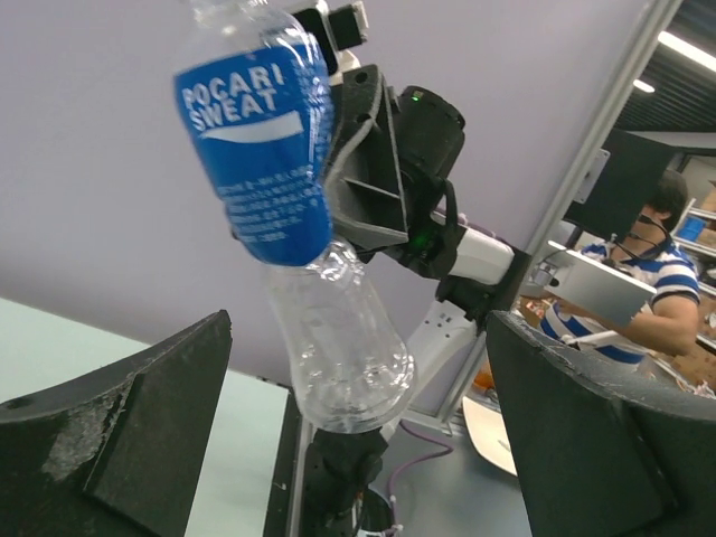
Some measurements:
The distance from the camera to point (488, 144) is 76.2 centimetres.
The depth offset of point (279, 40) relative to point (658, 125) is -386.4 centimetres.
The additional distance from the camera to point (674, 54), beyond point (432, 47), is 260.1 centimetres.
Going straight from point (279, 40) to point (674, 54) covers 429.4 centimetres.
